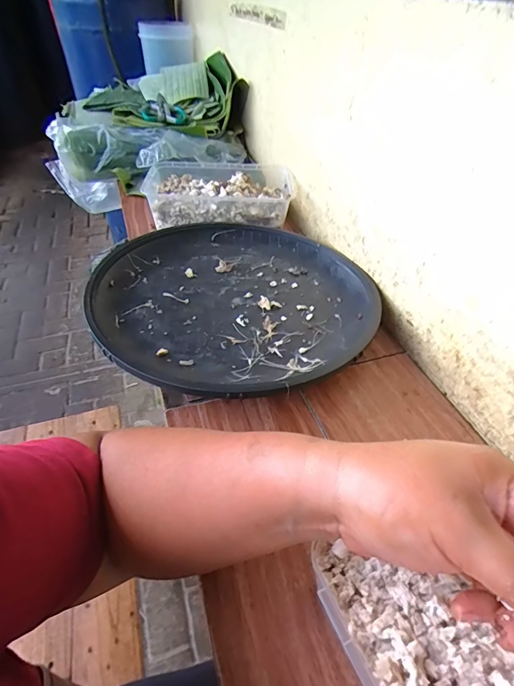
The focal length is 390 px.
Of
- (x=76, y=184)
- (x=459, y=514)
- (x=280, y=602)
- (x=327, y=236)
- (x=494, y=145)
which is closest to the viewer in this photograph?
(x=459, y=514)

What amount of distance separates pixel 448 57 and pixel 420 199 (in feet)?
0.427

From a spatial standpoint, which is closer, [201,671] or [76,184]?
[201,671]

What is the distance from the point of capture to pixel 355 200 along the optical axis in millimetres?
558

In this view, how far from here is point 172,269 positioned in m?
0.580

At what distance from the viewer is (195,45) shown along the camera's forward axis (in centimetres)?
116.5

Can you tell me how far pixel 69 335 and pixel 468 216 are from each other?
5.057ft

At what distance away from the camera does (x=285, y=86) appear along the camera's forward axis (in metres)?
0.693

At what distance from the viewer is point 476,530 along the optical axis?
0.167 meters

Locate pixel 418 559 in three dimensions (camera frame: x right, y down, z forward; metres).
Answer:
(0.073, 0.098, 0.176)

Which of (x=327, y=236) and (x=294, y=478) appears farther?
(x=327, y=236)

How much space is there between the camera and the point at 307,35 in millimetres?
598

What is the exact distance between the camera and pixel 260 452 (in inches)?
9.43

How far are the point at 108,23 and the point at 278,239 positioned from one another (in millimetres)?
943

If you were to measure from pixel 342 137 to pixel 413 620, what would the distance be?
56.0cm

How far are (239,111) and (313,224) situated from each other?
39.3cm

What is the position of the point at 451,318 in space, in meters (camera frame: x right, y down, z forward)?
(0.212, -0.026, 0.425)

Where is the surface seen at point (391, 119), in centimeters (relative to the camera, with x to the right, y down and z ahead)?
(15.9, -26.4, 46.1)

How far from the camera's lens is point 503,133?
0.329m

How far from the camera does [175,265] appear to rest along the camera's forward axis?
583 mm

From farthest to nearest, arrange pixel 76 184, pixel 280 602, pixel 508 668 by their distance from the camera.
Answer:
pixel 76 184 > pixel 280 602 > pixel 508 668

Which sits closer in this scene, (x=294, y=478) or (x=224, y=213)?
(x=294, y=478)

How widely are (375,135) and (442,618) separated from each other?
501 mm
